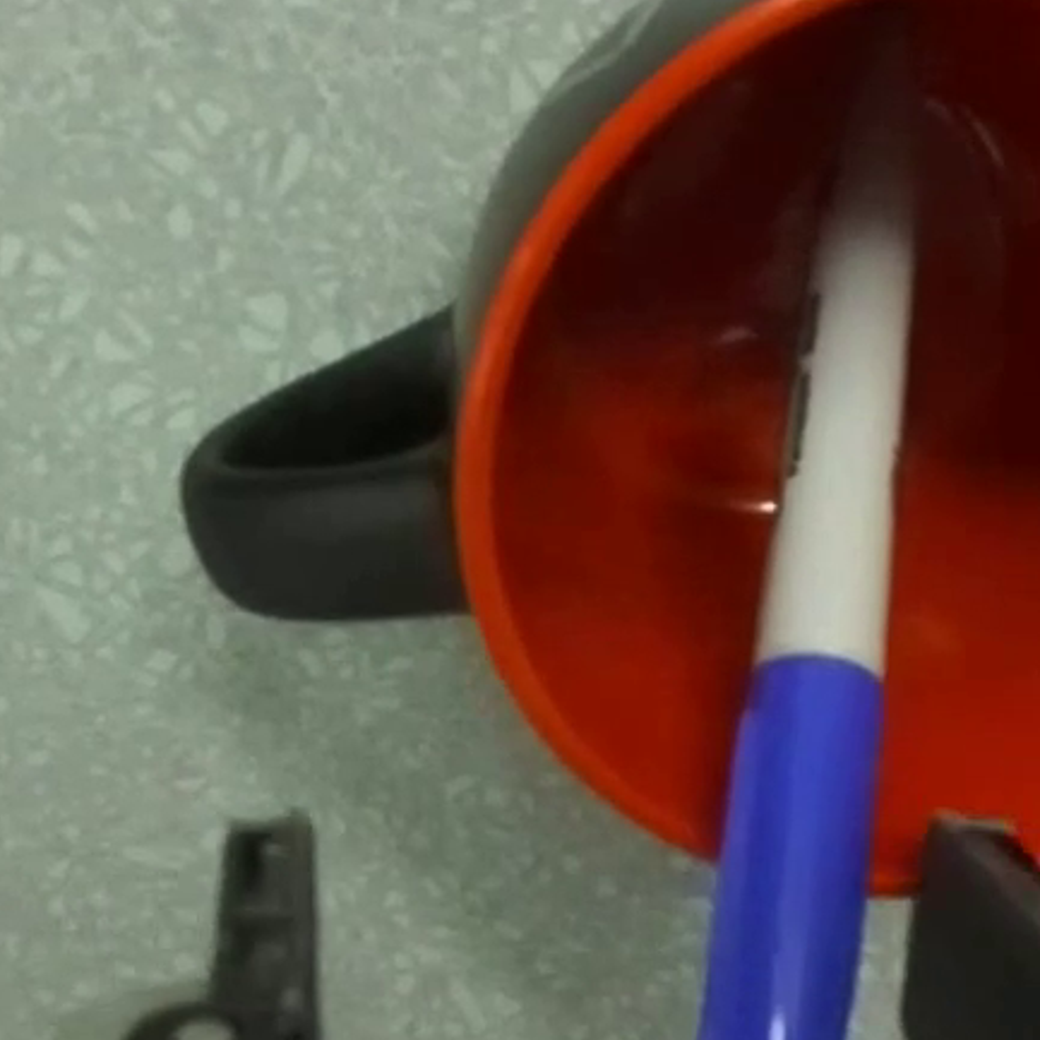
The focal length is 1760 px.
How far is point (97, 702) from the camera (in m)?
0.265
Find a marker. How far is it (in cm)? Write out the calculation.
Location: (810, 870)
Edge pixels: (754, 650), (883, 666)
Size in the image = √((883 - 754)² + (666 - 650)²) = 130 px
Real size ≈ 1.2 cm
Depth = focal length · real size / size in the image = 1760 · 1.2 / 130 = 16.2 cm
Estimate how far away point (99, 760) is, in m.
0.269
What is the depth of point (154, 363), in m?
0.242
